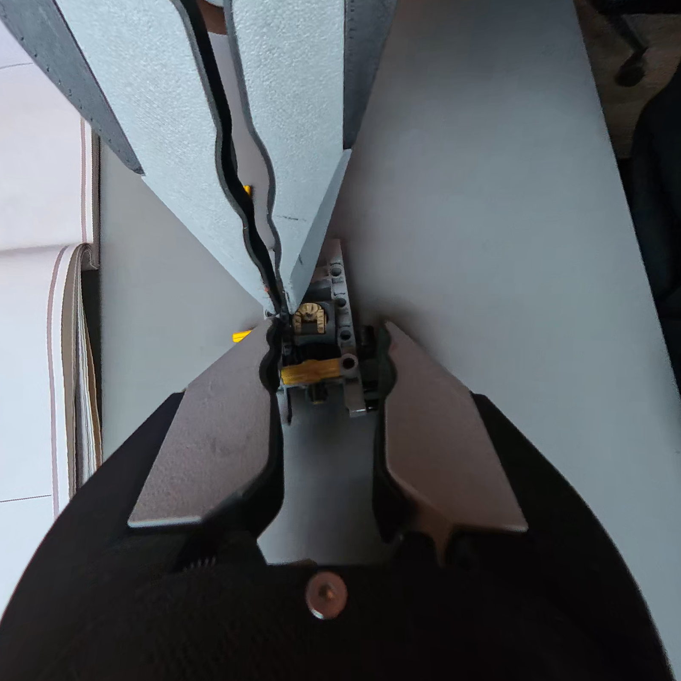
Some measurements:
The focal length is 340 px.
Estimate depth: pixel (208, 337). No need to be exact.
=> 17 cm
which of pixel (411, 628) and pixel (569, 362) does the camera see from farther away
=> Pixel (569, 362)
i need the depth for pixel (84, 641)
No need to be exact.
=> 4 cm
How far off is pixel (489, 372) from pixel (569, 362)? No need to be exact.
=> 4 cm
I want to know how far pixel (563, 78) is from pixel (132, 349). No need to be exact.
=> 28 cm
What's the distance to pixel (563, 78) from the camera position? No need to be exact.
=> 21 cm
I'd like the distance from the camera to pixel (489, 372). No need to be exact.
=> 16 cm
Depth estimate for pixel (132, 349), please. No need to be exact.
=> 16 cm
